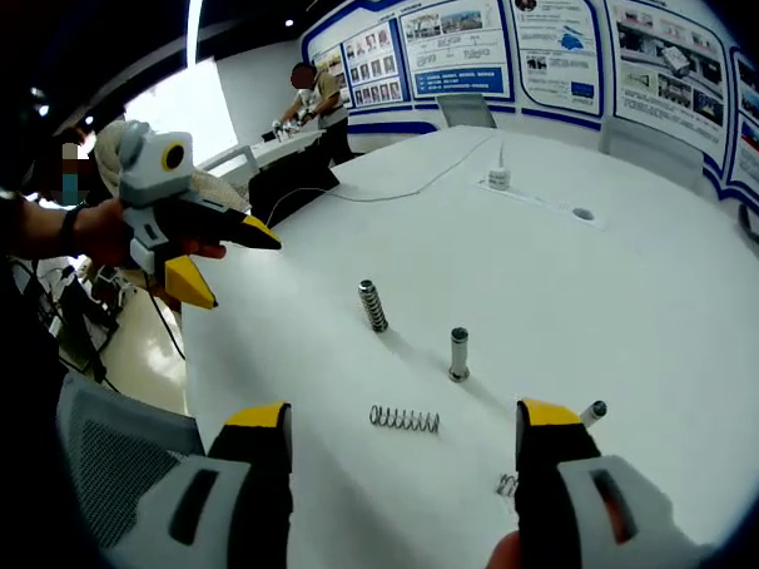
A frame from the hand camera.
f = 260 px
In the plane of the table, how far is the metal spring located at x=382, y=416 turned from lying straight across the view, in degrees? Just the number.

15

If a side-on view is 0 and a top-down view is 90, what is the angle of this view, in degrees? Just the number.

41

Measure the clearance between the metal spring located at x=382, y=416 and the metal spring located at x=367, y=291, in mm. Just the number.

79

